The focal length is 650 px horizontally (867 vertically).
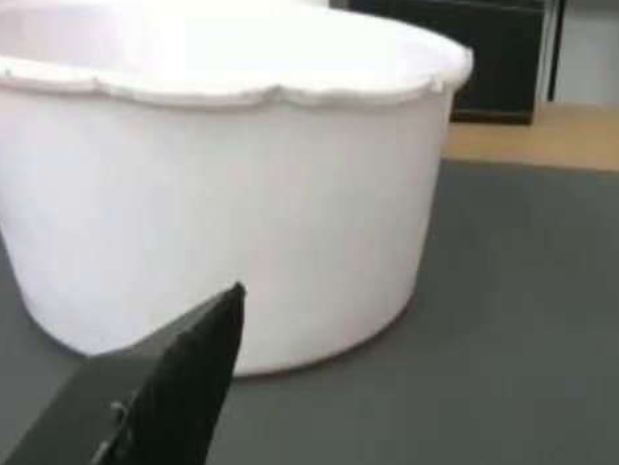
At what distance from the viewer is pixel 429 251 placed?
37.8 cm

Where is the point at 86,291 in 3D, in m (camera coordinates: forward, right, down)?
(0.260, -0.081, 0.018)

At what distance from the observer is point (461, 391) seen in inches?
10.27

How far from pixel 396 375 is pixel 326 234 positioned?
5.8 cm

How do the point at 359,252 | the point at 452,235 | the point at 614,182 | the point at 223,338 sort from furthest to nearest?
the point at 614,182, the point at 452,235, the point at 359,252, the point at 223,338

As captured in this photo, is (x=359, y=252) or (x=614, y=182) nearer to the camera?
(x=359, y=252)

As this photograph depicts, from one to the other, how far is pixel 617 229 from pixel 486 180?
10.9cm

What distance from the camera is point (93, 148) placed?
0.233 meters

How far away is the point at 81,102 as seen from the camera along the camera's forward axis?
0.227 m

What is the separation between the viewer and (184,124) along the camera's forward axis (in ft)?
0.735

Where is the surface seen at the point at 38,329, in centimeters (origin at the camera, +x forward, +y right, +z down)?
(30.0, -11.3, 3.2)

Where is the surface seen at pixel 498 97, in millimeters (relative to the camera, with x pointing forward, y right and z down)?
(641, 192, -104)

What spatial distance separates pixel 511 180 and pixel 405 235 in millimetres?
243

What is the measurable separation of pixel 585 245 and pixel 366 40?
16.8 cm

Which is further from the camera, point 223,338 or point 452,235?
point 452,235

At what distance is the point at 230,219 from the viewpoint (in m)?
0.238

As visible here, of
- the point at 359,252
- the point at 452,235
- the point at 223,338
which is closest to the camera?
the point at 223,338

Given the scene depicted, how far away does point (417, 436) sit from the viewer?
0.778ft

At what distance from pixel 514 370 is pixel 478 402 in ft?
0.095

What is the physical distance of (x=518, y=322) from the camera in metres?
0.307

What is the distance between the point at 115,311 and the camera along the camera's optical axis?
0.259 m

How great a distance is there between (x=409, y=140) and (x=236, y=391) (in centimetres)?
10.2

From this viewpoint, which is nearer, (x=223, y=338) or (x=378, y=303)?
(x=223, y=338)
